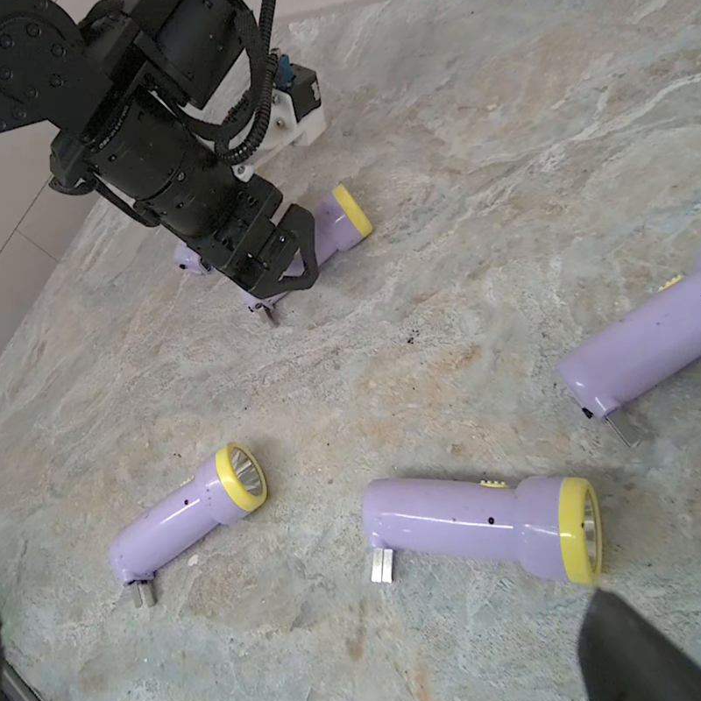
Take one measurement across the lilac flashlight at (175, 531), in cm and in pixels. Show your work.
True span ≈ 12.7 cm
Endpoints: (120, 582), (255, 460)
Span in pixels = √((255 - 120)² + (582 - 460)²) = 182 px
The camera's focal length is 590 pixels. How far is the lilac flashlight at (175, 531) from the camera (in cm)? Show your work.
Distance from the camera = focal length × true span / span in pixels = 590 × 12.7 / 182 = 41.2 cm
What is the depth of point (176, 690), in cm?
38.9
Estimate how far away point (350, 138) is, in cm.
58.9
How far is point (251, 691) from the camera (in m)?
0.36
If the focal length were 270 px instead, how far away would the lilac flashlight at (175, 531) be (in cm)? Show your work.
Distance from the camera = focal length × true span / span in pixels = 270 × 12.7 / 182 = 18.8 cm
